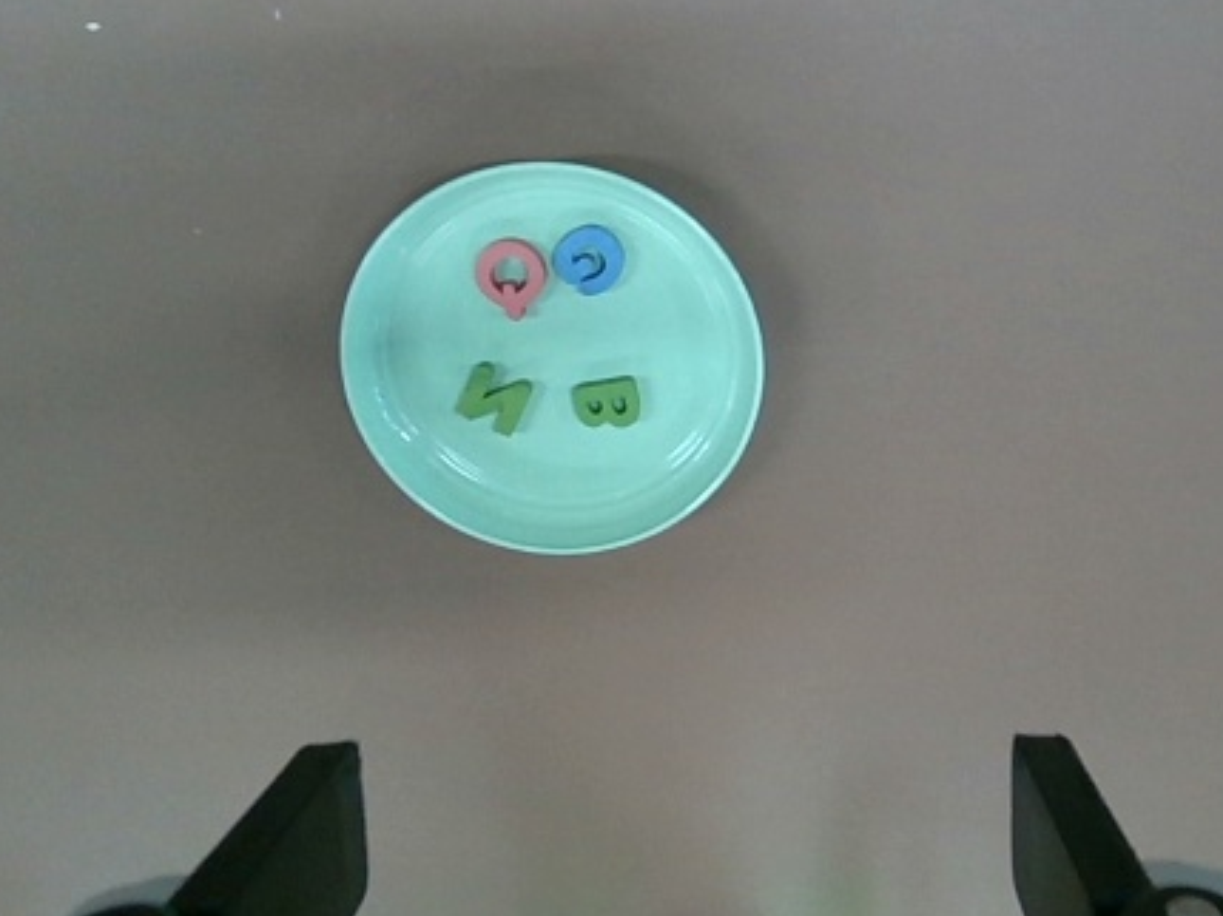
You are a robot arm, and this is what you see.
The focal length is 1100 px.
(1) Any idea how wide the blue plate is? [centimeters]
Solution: 19.8 cm.
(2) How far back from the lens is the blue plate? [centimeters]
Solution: 55.2 cm.
